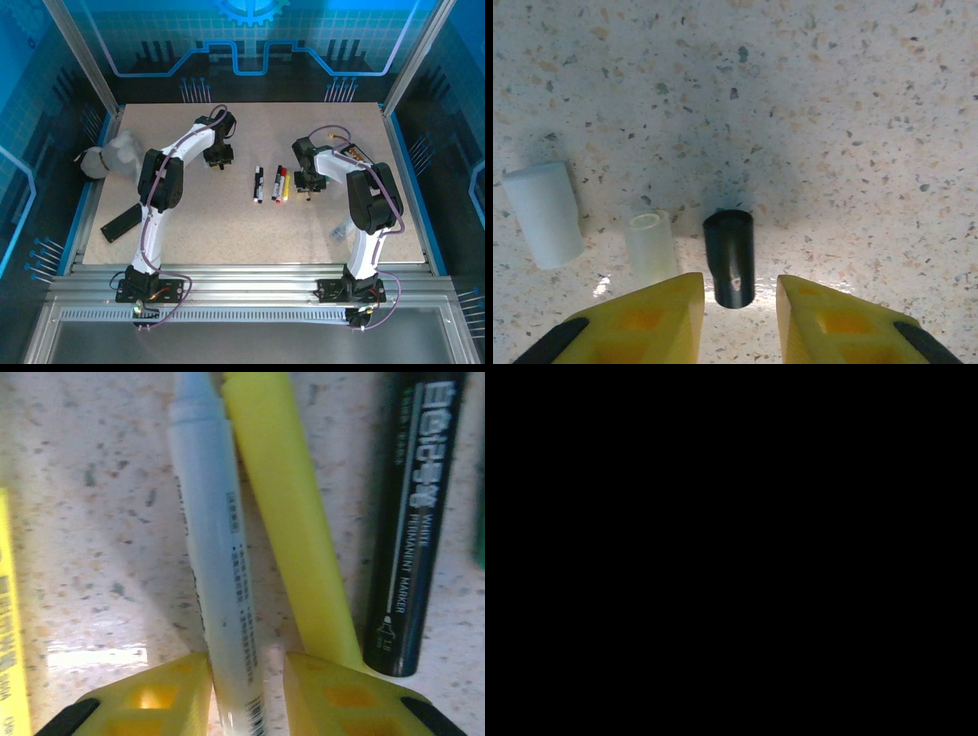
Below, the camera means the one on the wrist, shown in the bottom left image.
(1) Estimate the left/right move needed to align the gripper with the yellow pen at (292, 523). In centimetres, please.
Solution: 1 right
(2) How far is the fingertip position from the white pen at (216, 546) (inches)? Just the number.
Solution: 2
